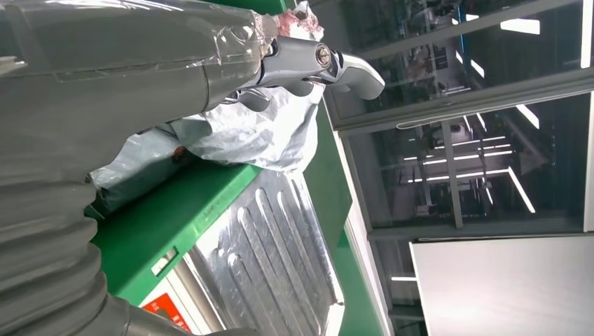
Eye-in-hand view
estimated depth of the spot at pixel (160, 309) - 22.5 centimeters
